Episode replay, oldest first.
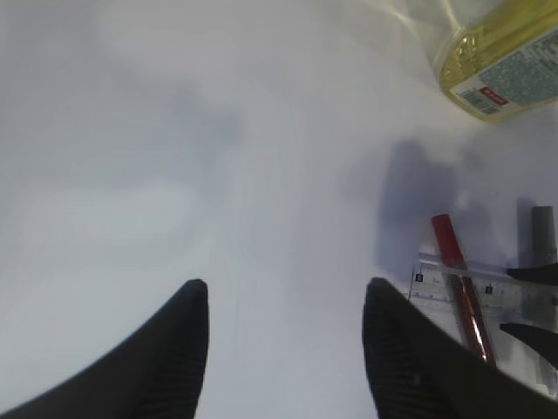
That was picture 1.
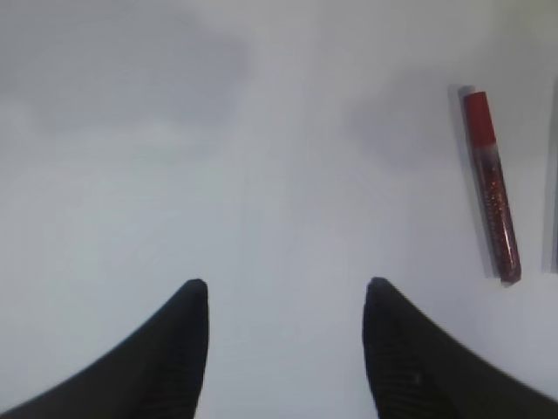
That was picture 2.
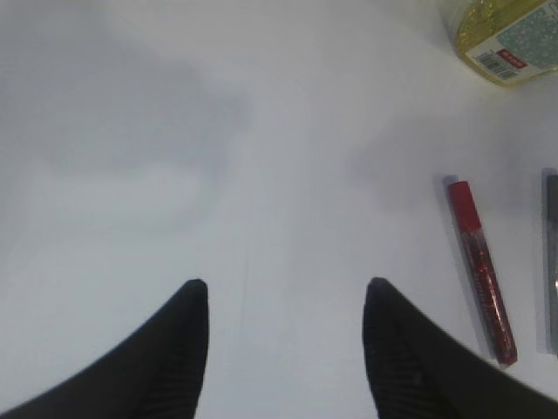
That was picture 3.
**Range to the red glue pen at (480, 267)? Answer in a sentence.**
It's 0.285 m away.

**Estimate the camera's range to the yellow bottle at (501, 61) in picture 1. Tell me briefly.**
0.244 m.

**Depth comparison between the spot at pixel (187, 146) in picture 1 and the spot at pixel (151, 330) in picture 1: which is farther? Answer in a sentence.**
The spot at pixel (187, 146) in picture 1 is deeper.

